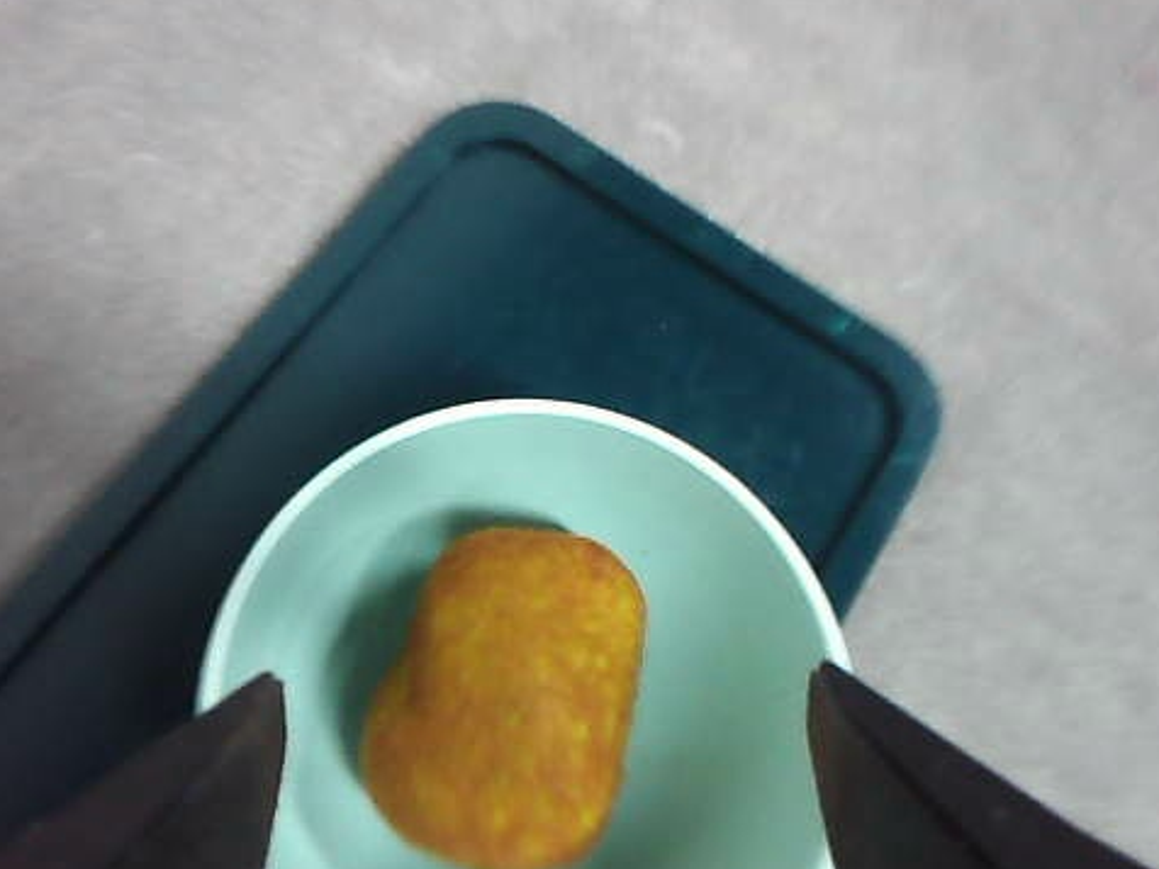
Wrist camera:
More than 0.02 metres wide: is that true of the ochre-brown fruit?
A) Yes
B) No
A)
How much distance separates the camera from the teal-green bowl?
A) 0.236 metres
B) 0.386 metres
A)
